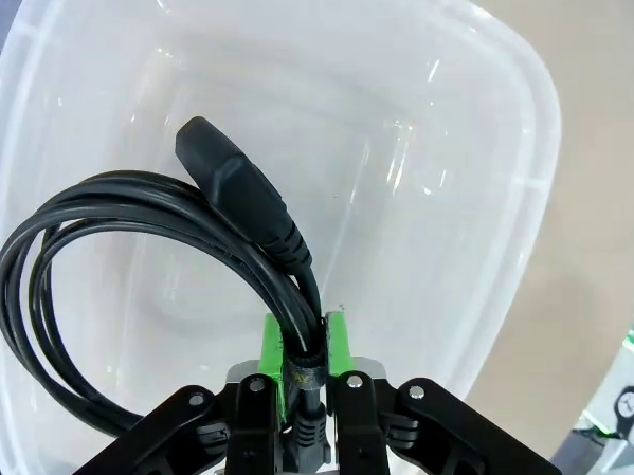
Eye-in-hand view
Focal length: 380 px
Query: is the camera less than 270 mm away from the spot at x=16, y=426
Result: yes
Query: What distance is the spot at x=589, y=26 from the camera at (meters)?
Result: I'd estimate 0.232 m.
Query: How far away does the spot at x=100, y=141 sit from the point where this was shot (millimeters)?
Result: Roughly 181 mm.
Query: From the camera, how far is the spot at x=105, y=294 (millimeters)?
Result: Maybe 217 mm.
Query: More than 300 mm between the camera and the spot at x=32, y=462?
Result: no
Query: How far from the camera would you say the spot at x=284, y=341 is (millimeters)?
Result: Maybe 132 mm.
